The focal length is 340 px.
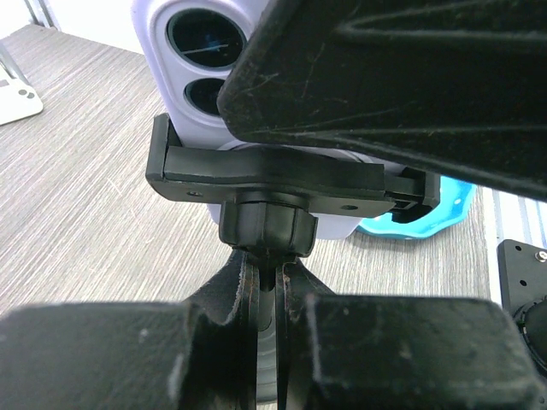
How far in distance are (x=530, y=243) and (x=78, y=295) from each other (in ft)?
1.448

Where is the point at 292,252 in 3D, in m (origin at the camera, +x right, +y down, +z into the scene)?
(0.006, 0.015, 0.108)

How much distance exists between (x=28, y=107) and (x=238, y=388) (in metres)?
0.466

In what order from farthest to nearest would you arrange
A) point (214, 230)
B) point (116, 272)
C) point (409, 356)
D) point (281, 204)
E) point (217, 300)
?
point (214, 230)
point (116, 272)
point (281, 204)
point (217, 300)
point (409, 356)

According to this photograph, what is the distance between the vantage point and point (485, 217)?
1.203ft

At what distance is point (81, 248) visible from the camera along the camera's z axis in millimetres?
303

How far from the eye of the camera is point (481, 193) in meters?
0.388

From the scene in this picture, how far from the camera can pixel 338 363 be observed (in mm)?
31

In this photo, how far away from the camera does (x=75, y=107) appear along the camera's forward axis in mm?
417

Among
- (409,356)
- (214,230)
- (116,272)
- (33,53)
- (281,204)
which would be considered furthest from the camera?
(33,53)

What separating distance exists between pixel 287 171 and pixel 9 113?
0.438m

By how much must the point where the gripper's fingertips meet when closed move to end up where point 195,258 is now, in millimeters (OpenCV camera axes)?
(-69, 29, 157)

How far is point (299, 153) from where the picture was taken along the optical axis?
102mm

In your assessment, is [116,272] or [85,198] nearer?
[116,272]

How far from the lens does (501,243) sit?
340 mm

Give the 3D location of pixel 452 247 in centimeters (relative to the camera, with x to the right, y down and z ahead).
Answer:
(18.1, 4.1, 33.8)

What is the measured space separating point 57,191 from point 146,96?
175mm

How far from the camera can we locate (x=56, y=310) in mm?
33

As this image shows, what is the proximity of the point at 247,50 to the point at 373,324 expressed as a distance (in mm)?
46

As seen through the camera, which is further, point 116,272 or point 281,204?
point 116,272

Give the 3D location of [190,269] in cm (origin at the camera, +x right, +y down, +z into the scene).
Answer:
(-7.5, 5.6, 30.0)

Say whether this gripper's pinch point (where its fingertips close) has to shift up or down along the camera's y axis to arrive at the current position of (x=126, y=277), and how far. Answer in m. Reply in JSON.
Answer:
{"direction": "down", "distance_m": 0.043}

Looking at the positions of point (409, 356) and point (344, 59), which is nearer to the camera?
point (409, 356)

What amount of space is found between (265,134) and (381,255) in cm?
28.2

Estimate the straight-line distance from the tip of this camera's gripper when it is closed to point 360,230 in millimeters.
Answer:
195

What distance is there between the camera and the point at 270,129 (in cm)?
7.0

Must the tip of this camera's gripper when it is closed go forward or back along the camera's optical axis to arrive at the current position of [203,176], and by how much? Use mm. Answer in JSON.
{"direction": "back", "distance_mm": 48}
